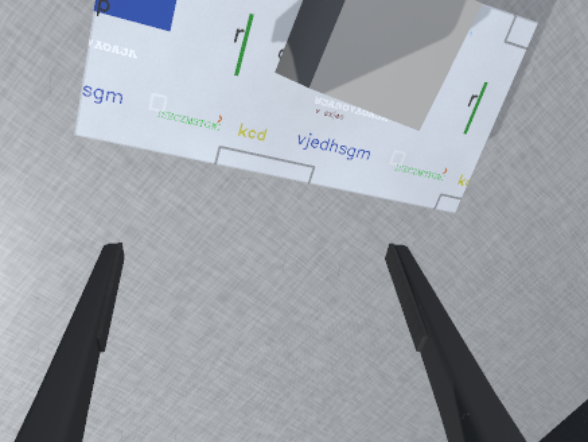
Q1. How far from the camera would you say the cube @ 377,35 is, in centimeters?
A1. 15.9 centimeters or so.

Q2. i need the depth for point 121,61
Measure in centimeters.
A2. It's about 17.8 centimeters away.

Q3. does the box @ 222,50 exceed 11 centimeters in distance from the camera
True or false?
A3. True.

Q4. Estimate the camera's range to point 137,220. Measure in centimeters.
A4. 25.0 centimeters or so.

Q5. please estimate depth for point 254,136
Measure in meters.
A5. 0.206 meters.

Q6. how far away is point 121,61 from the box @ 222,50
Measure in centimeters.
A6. I get 3.9 centimeters.

